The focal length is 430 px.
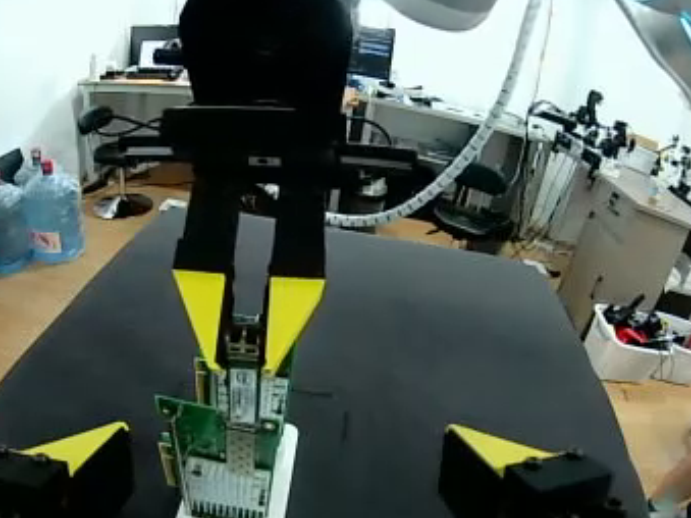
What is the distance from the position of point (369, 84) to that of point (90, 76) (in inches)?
72.53

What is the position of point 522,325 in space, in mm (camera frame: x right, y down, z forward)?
(253, 90, 567)

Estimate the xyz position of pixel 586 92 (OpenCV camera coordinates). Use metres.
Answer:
(1.756, -1.177, 2.561)

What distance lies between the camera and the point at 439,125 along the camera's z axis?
2708 millimetres

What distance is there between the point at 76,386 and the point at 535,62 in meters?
3.127

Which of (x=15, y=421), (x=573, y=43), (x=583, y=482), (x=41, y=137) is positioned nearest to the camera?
(x=583, y=482)

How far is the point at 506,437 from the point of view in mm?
392

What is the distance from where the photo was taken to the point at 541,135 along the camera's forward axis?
234.6cm

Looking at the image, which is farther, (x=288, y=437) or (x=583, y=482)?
(x=288, y=437)

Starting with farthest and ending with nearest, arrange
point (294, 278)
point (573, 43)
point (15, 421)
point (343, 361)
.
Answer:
1. point (573, 43)
2. point (343, 361)
3. point (15, 421)
4. point (294, 278)

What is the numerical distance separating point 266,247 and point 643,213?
172.9 cm

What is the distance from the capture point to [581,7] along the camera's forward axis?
230.0 centimetres

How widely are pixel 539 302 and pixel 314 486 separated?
468 millimetres

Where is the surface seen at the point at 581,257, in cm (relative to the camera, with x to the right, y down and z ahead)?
(122.6, -1.5, 197.4)

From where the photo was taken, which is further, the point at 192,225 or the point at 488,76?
the point at 488,76

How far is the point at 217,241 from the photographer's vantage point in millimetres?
199

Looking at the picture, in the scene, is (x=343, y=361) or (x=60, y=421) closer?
(x=60, y=421)

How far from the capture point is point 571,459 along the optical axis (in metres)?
0.079

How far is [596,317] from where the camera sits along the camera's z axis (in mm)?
1731

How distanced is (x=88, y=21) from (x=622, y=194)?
3201 millimetres

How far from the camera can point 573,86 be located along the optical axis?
2571 mm

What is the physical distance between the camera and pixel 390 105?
7.630ft

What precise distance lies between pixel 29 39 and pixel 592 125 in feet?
9.887
